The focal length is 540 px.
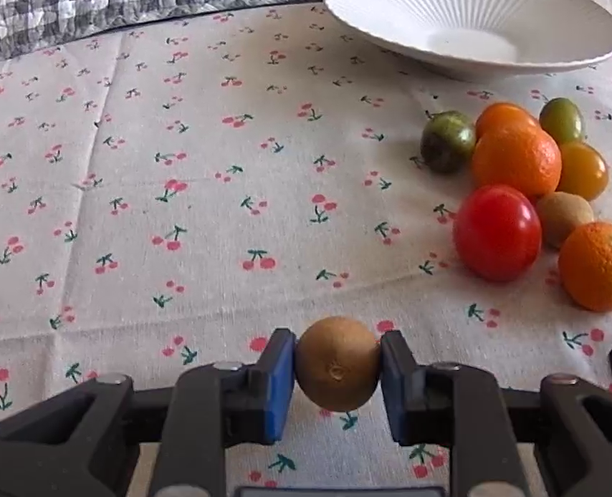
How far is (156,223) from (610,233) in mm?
198

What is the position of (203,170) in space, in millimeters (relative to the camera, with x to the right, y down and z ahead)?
(-54, -40, 273)

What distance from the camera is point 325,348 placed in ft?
0.44

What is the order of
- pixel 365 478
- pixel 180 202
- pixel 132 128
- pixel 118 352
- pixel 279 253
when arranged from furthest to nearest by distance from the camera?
pixel 132 128 > pixel 180 202 > pixel 279 253 > pixel 118 352 > pixel 365 478

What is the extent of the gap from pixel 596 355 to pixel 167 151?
9.31 inches

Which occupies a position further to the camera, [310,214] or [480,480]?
[310,214]

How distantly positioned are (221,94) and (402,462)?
0.25 m

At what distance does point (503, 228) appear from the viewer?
19.3cm

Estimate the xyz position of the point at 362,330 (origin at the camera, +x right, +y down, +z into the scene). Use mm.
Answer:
(15, 22, 138)

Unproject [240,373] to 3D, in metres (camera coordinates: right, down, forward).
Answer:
(-0.014, 0.027, 0.112)

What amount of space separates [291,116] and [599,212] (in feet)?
0.58

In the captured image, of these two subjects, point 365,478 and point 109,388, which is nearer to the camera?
point 109,388

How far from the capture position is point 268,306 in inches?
8.16

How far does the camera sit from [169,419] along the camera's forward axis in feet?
0.28

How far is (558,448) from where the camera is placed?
7.7 cm

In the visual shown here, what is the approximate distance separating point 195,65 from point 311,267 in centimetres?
21.0

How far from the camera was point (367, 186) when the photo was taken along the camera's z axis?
251 millimetres

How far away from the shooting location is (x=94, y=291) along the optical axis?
0.22 meters

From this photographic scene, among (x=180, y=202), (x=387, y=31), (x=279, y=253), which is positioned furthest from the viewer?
(x=387, y=31)

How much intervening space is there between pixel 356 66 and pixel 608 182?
182 mm

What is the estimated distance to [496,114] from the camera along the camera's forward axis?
0.25 metres

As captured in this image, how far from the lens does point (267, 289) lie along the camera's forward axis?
0.702ft

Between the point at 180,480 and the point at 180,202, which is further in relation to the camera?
the point at 180,202
